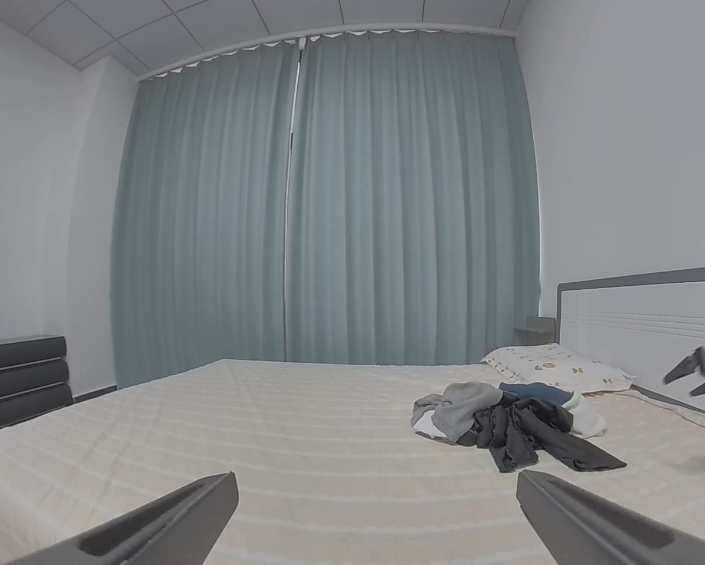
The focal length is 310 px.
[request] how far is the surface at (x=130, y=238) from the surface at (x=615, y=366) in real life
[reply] around 3.284 metres
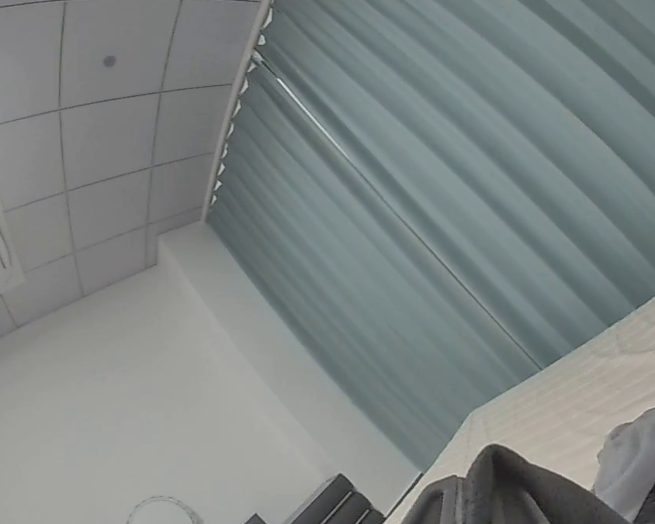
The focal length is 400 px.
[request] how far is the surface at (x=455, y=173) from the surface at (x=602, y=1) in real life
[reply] around 0.977 metres
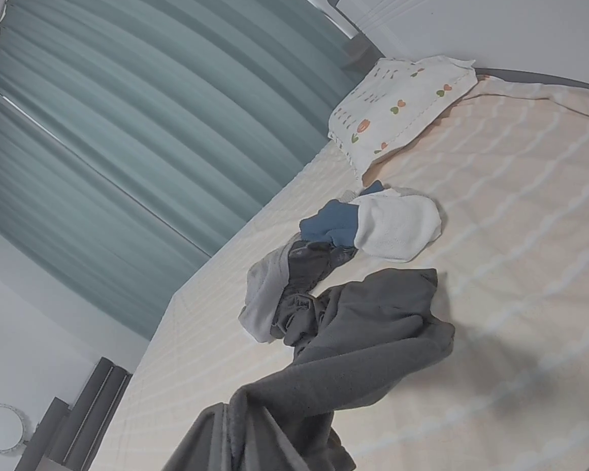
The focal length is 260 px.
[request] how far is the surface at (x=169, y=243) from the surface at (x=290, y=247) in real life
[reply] around 1.669 metres
